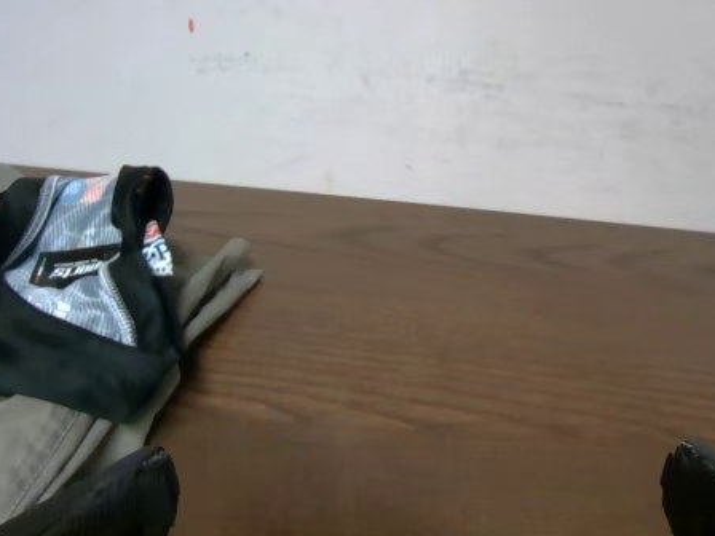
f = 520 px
> Does the dark garment at pixel 5,350 lie left or right of the jaws?
Left.
> Tell me the distance from the viewpoint to the dark garment at pixel 5,350. Give it in inches.
About 9.3in.
